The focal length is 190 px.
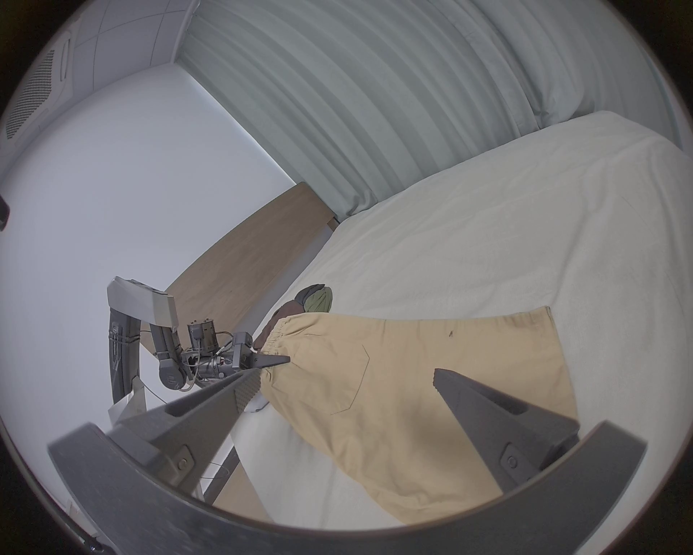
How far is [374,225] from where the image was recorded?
0.916m

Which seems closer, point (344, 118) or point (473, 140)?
point (473, 140)

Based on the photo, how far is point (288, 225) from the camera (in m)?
1.227

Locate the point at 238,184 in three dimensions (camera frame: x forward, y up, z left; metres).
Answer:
(1.101, 0.640, 0.739)

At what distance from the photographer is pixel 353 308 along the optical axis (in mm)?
505

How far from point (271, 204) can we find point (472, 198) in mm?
1158

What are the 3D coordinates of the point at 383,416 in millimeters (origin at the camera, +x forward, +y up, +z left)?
(209, -182, -49)

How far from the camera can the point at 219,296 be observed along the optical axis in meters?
0.866

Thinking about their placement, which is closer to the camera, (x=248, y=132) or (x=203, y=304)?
(x=203, y=304)

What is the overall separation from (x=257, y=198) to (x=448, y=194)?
117.9 cm

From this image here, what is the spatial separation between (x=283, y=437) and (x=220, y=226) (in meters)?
1.130

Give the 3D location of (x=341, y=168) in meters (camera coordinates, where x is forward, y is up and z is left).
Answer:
(1.208, 0.767, 0.028)

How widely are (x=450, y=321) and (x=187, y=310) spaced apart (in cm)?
106.3

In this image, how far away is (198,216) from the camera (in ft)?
2.969

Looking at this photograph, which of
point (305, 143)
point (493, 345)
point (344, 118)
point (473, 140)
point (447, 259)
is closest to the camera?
point (493, 345)

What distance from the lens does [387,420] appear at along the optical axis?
0.661 ft

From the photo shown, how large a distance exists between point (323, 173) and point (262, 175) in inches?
18.18

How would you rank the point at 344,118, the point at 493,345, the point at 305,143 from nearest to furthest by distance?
the point at 493,345
the point at 344,118
the point at 305,143

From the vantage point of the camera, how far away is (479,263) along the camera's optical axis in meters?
0.314

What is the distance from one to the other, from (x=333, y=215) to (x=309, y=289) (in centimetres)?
96.0

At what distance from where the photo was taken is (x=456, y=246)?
1.298ft

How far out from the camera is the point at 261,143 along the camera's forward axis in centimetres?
120.8

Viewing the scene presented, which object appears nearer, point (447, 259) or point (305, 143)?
point (447, 259)
